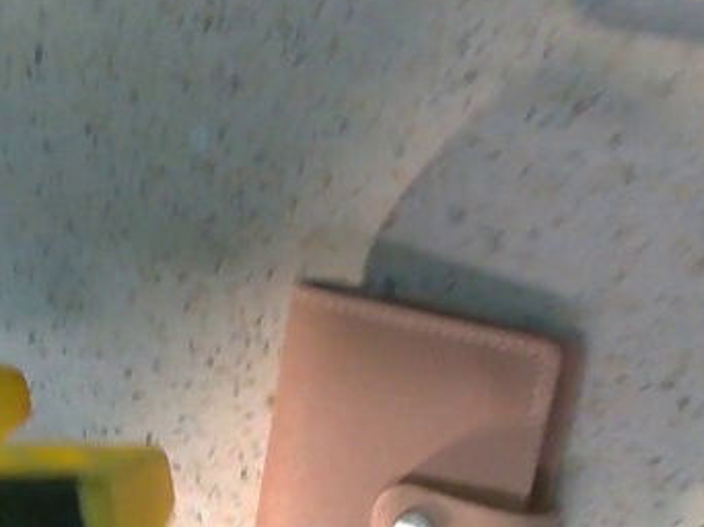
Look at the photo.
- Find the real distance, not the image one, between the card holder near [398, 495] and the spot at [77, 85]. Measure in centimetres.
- 16.0 centimetres.
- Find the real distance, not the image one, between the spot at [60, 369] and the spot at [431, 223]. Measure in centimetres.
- 13.6 centimetres.
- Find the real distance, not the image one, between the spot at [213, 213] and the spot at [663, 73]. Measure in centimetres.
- 13.0 centimetres.
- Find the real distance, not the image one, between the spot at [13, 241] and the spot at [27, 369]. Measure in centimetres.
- 4.2 centimetres.
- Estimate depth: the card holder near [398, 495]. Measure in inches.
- 7.7 inches.
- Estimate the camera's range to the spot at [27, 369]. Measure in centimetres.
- 27.7 centimetres.
